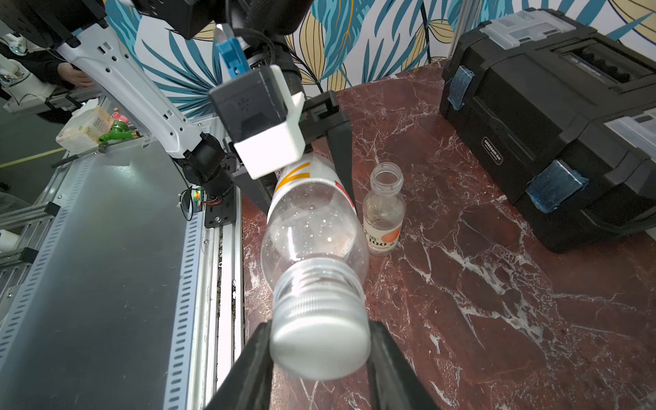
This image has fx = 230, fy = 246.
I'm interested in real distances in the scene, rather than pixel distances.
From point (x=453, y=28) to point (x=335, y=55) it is 38 cm.
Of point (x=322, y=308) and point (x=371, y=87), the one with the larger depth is point (x=371, y=87).
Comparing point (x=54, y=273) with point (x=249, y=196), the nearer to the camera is point (x=249, y=196).
